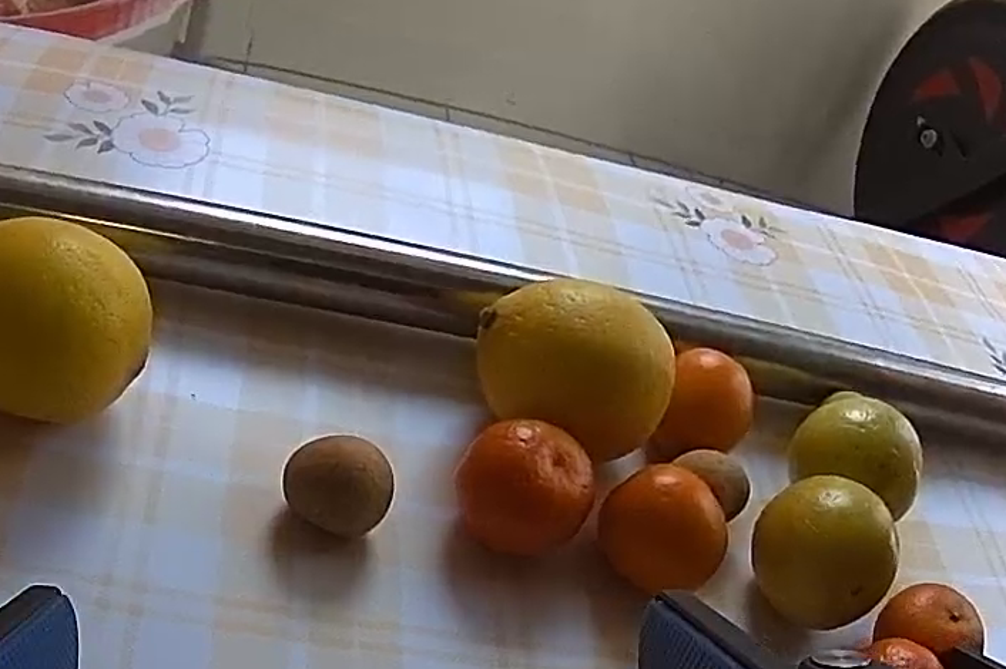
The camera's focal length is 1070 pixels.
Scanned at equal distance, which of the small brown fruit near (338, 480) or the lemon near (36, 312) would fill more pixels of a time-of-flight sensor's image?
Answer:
the lemon
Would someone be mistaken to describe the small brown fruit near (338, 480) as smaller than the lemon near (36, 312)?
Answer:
no
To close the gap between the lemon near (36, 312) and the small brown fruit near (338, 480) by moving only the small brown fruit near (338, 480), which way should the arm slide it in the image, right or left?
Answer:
left
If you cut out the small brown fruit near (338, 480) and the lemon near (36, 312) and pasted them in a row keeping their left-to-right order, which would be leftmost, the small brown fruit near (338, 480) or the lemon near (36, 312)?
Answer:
the lemon
